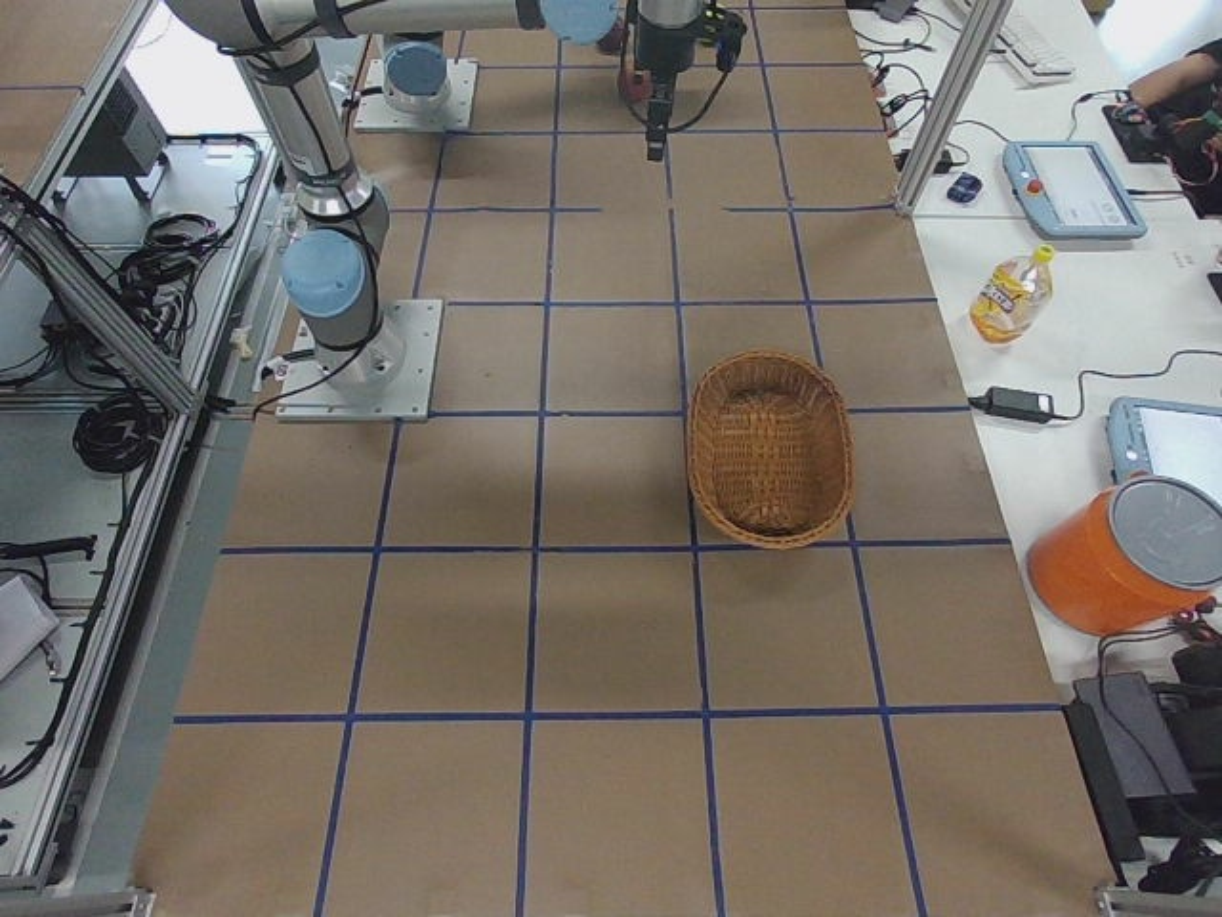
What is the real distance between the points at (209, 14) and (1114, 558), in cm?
122.7
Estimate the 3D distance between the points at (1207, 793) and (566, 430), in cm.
99.3
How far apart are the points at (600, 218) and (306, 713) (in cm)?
100.9
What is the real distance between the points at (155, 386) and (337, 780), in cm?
142.9
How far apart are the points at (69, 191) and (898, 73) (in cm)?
261.4
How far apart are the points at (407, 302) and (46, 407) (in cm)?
138.4
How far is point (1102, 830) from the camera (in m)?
0.870
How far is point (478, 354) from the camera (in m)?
1.243
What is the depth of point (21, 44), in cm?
164.9
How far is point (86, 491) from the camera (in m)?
1.853
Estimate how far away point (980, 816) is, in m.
0.882
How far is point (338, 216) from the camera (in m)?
1.065
